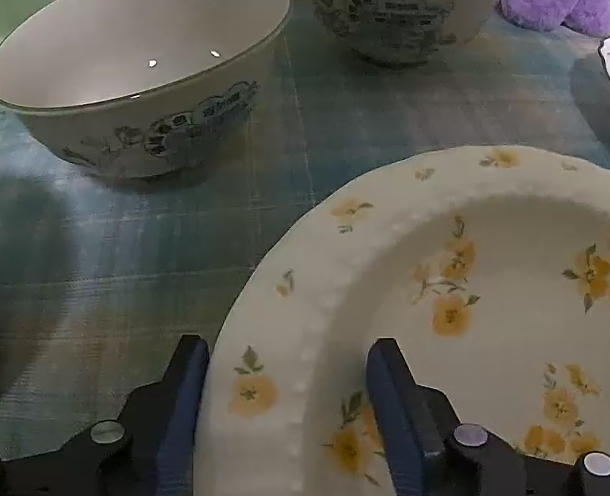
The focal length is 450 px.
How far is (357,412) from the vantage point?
0.386 feet

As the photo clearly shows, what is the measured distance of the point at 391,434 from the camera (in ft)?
0.305

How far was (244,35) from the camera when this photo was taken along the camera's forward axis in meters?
0.172

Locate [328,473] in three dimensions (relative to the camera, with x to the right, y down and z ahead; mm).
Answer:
(6, 56, 102)

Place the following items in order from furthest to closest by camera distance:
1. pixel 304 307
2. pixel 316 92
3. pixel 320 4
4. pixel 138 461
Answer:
pixel 316 92 → pixel 320 4 → pixel 304 307 → pixel 138 461

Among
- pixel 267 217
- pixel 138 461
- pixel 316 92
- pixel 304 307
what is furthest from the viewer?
pixel 316 92

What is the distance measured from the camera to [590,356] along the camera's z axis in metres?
0.133

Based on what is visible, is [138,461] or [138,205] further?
[138,205]

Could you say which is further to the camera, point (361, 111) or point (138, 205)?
point (361, 111)

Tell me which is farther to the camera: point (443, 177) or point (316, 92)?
point (316, 92)

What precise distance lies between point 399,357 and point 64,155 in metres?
0.131

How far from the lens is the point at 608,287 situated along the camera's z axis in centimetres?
14.0

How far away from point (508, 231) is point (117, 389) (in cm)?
14.3

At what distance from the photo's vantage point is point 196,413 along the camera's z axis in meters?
0.101

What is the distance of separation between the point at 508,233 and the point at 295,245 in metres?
0.074

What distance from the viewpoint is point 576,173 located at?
0.484ft

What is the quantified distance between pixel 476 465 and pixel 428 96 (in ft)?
0.661

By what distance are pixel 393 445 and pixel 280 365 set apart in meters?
0.034

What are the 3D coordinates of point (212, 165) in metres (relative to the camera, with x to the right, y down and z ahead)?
(-0.041, -0.037, 0.197)

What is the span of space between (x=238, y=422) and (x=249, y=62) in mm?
105

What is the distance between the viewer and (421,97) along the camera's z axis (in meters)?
0.226

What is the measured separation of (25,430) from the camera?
12.5cm

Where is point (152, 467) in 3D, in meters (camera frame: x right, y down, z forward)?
(-0.027, 0.039, 0.070)
